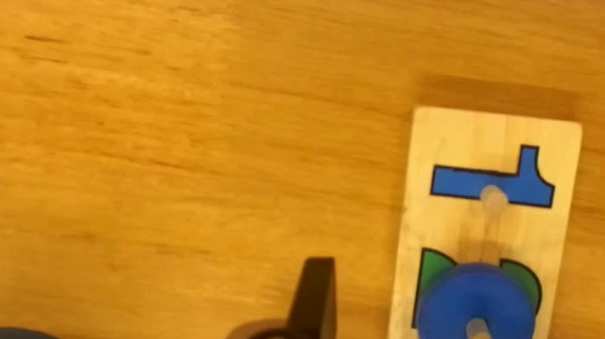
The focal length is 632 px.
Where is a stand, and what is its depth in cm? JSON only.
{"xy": [446, 229], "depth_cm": 21.2}
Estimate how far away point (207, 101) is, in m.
0.209
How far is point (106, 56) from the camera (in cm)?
20.6
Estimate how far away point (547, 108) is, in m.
0.208
